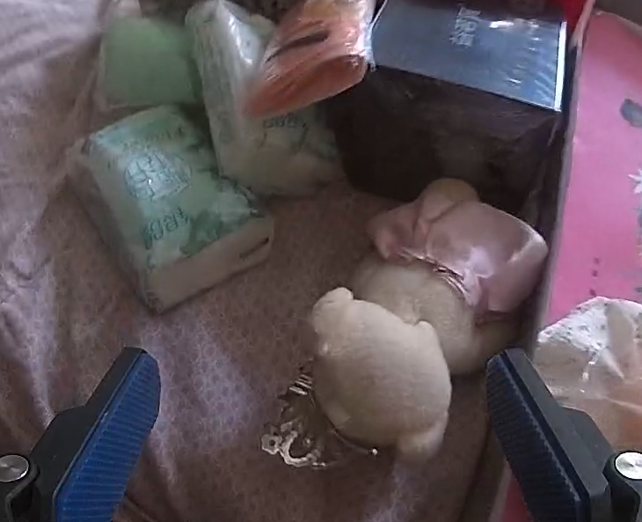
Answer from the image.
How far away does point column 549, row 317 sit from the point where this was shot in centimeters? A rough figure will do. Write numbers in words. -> Nineteen centimetres
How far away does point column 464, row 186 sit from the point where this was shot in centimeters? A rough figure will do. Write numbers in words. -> Twenty centimetres
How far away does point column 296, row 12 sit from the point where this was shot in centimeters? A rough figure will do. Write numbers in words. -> Nineteen centimetres
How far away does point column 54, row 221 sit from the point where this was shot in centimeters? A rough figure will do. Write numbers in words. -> Twenty centimetres
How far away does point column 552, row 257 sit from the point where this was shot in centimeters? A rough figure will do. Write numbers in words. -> Seventeen centimetres
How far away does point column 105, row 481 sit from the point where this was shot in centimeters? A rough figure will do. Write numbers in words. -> Nine centimetres
